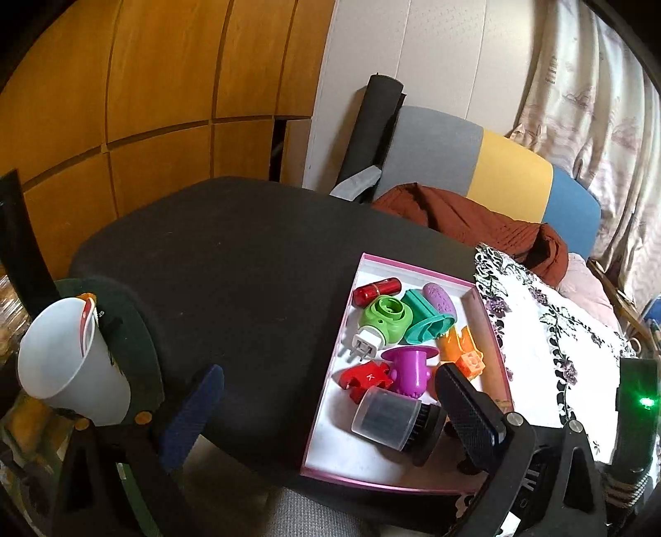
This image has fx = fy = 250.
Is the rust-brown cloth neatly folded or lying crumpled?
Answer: It is lying crumpled.
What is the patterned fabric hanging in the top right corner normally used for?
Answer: It is a curtain, normally used to cover a window and block light.
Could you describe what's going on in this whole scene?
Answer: A dark table with a curved edge stands in a room with wood panelling and a pale curtain. A shallow container on it holds a jumble of small colourful plastic items, and a white bucket-like container sits off to the left. Behind the table are a multicoloured padded backrest, a rust-brown cloth and a white fabric with a dark floral pattern, while black gripper parts reach in from the edges.
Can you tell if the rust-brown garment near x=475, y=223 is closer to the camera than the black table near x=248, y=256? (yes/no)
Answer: No
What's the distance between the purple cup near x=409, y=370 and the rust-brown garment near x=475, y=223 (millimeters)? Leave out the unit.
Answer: 722
